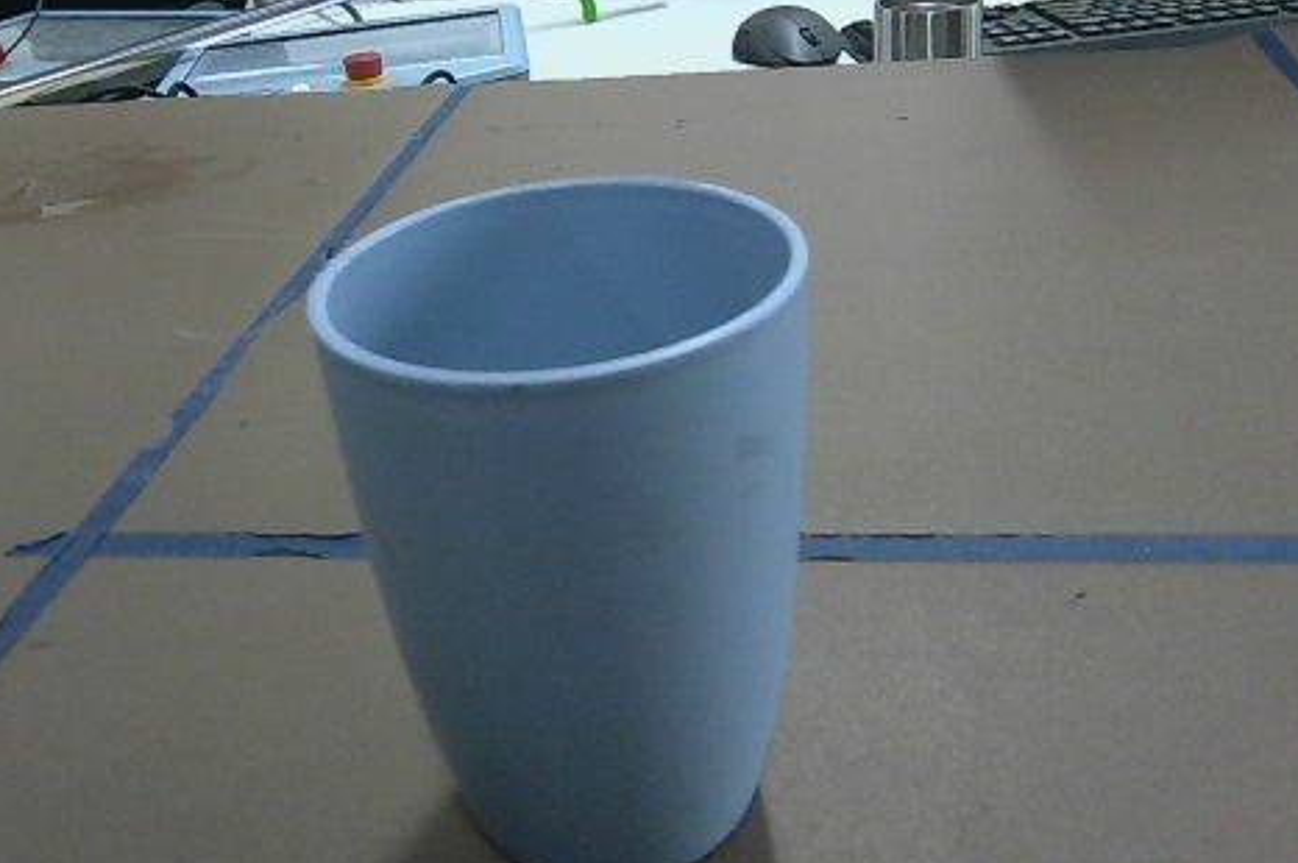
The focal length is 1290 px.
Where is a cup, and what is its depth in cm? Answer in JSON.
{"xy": [647, 469], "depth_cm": 17.4}
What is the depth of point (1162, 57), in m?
0.627
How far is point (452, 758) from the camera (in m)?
0.219
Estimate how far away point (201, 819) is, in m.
0.245
